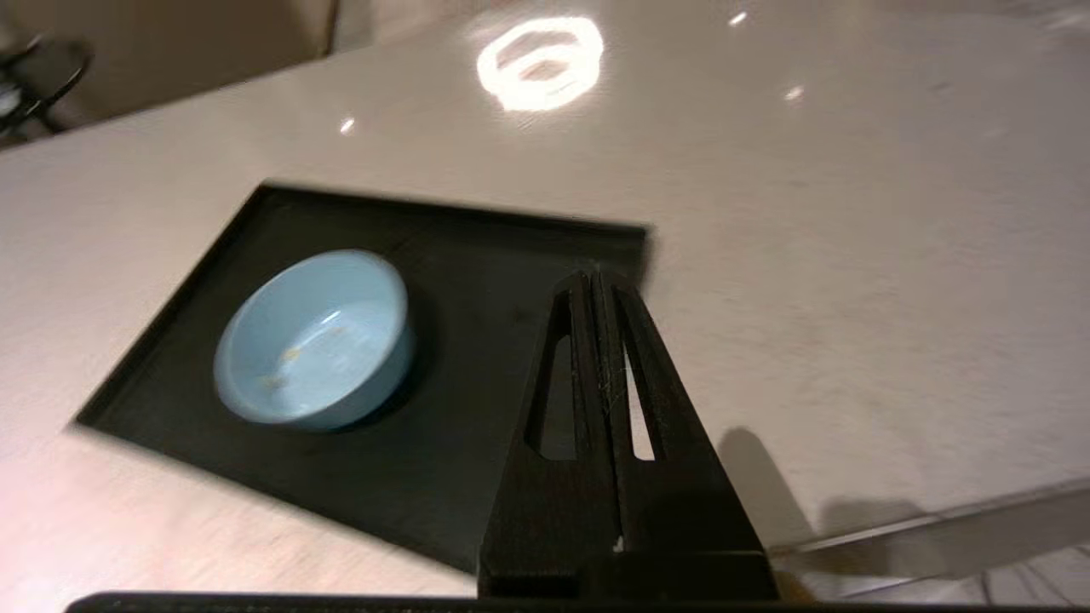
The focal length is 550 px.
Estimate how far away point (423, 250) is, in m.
0.443
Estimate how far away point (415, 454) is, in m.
0.345
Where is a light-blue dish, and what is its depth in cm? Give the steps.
Position in the image: (316, 341)
Edge pixels: (215, 357), (408, 328)
Apparent size = sqrt((408 - 215)^2 + (357 - 328)^2) = 195 px
Real size: about 12.9 cm
Depth = focal length * real size / apparent size = 550 * 12.9 / 195 = 36.4 cm
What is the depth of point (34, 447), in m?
0.406
